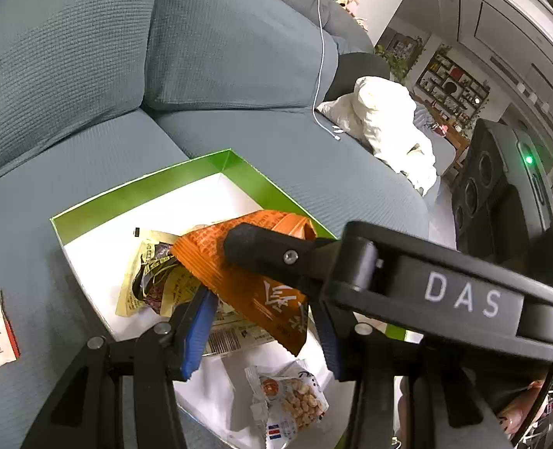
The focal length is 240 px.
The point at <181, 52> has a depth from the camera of 32.3 cm.
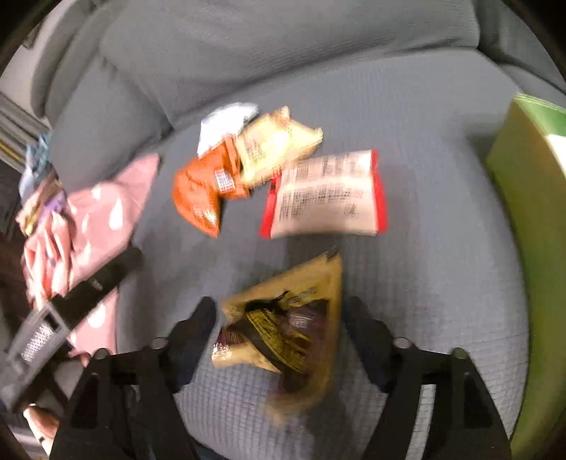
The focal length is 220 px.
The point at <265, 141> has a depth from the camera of 18.4 cm.
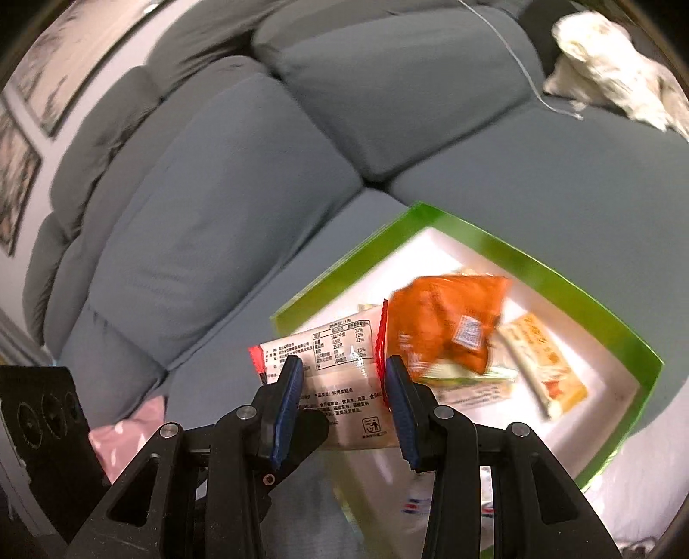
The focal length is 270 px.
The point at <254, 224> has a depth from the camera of 45.6 cm.
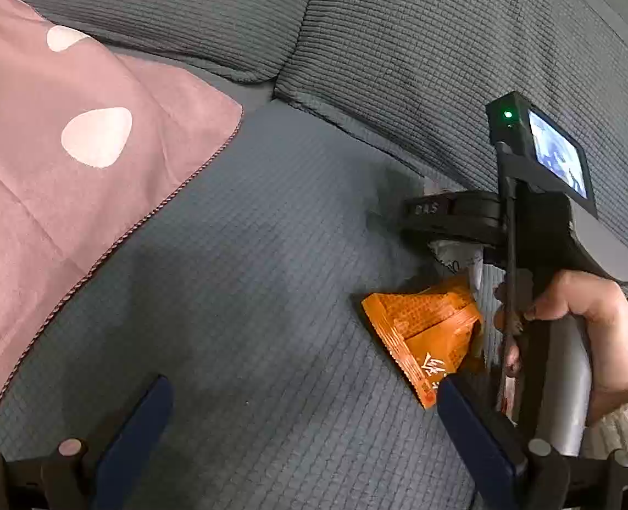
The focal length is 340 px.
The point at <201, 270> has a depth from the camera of 21.2 cm.
